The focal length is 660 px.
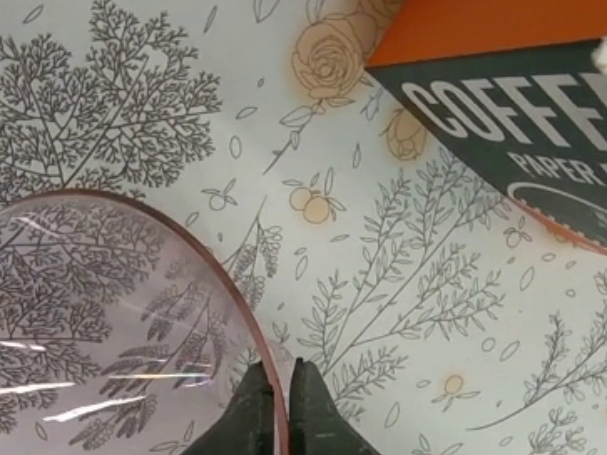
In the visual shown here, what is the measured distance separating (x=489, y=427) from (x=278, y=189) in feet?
0.469

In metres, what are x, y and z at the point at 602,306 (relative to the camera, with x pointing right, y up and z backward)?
(0.133, -0.035, -0.290)

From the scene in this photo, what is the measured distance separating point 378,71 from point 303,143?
0.035m

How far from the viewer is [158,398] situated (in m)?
0.234

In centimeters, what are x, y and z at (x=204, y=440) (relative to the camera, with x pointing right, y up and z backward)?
(-1.5, -3.2, -9.5)

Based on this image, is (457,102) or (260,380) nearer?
(260,380)

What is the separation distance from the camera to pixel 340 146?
0.793ft

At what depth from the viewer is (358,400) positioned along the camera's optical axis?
0.261m

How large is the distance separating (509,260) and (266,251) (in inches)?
4.06

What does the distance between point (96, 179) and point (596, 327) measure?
22.0cm

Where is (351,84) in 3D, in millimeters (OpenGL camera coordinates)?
(17, 50, -240)

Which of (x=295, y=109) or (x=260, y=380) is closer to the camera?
(x=260, y=380)

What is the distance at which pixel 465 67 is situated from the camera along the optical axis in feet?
0.575

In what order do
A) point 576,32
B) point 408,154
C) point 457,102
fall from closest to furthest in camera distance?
1. point 576,32
2. point 457,102
3. point 408,154

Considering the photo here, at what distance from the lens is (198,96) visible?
22.4 cm

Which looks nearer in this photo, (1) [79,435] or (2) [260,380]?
(2) [260,380]

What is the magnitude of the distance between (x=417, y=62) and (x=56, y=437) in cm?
17.5

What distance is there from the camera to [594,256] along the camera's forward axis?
0.284 meters

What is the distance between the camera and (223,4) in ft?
0.729

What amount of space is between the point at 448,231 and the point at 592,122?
0.113 metres

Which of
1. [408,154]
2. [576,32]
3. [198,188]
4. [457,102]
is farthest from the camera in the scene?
[408,154]

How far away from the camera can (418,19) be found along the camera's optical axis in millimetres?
213

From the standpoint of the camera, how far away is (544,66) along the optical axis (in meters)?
0.144
